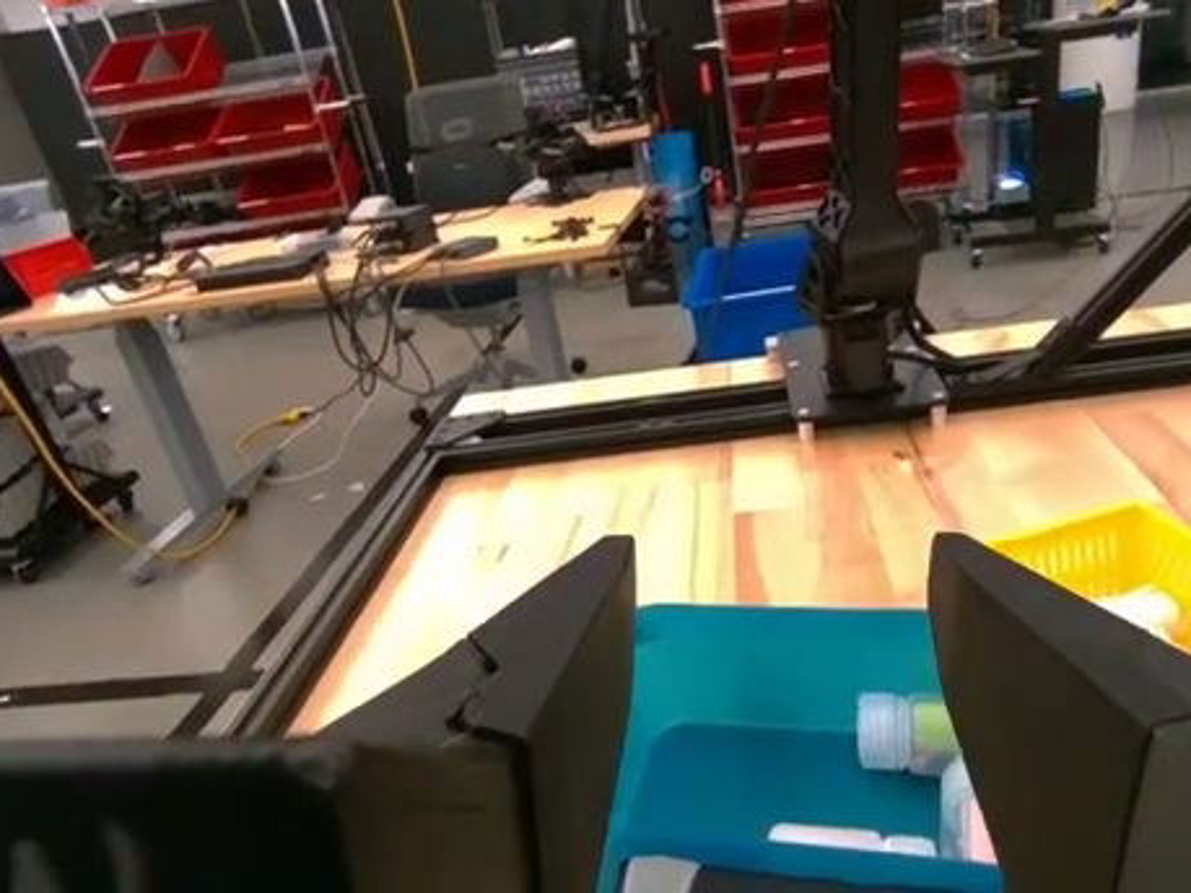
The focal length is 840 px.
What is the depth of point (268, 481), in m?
2.806
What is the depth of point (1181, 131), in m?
4.582
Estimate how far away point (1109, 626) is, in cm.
7.7
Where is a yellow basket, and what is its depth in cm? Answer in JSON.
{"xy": [1117, 551], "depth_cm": 43.0}
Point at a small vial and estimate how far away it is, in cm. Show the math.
Position in the image: (904, 725)
Edge pixels: (908, 699), (908, 769)
Span in pixels = 769 - 699 = 70 px
Real span ≈ 2.8 cm
Distance = focal length · real span / span in pixels = 840 · 2.8 / 70 = 33.6 cm
